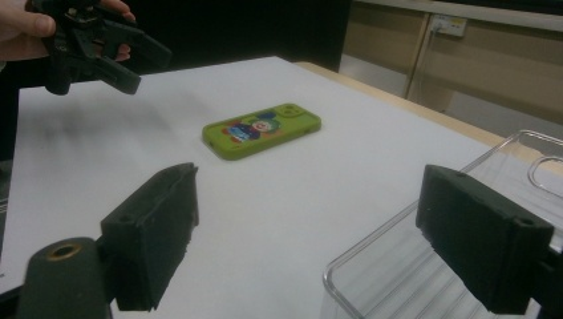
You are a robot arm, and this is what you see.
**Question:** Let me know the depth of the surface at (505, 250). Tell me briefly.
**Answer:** 6.6 cm, roughly.

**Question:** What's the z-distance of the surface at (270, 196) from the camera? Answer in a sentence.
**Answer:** The surface at (270, 196) sits about 28.0 cm away.

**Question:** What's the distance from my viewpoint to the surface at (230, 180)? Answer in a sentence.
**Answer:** It's 29.7 cm away.

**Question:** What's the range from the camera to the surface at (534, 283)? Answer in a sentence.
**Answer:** It's roughly 6.6 cm from the lens.

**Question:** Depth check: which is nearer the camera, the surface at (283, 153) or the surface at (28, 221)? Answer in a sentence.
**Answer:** The surface at (28, 221) is closer.

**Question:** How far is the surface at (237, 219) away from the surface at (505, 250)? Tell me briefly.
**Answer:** About 20.9 cm, straight-line.

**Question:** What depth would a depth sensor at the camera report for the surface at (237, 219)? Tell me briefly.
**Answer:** About 25.1 cm from the camera.

